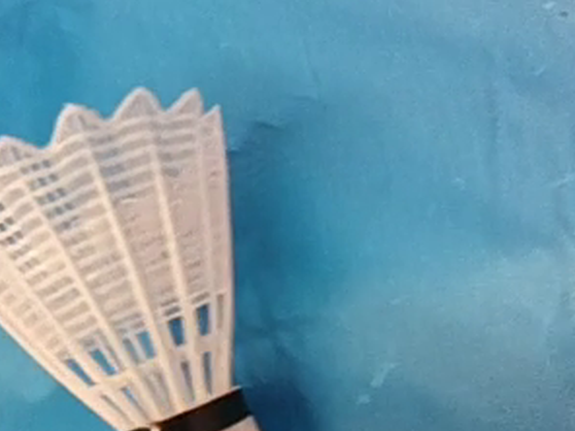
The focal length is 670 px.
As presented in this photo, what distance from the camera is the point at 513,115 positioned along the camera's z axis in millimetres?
121

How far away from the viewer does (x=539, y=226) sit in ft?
0.38

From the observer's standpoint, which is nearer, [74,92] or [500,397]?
[500,397]

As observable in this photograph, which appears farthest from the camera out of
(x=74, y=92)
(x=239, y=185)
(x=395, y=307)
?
(x=74, y=92)

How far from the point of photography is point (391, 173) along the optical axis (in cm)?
13.2

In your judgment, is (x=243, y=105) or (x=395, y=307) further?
(x=243, y=105)

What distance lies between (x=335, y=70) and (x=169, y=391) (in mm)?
75

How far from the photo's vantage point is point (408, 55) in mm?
135

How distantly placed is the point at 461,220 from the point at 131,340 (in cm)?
6.5

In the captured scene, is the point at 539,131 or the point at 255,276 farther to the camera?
the point at 255,276

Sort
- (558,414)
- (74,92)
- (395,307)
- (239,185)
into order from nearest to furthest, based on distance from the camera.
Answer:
(558,414) → (395,307) → (239,185) → (74,92)

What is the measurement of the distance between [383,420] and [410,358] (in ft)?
0.04

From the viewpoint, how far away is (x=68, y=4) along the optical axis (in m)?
0.18

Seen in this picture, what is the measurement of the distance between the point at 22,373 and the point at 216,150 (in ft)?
0.28

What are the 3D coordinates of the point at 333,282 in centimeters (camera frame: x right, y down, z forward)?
(0.9, 1.3, 13.4)

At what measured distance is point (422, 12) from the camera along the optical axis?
13.5cm

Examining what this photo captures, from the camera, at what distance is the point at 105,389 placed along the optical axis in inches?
4.47

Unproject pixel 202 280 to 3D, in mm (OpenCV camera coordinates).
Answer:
(-15, 12, 121)

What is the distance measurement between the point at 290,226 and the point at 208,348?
0.109 ft

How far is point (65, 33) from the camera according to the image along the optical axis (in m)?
0.18

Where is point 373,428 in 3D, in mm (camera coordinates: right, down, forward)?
(17, 40, 123)

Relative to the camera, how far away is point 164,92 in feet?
0.53
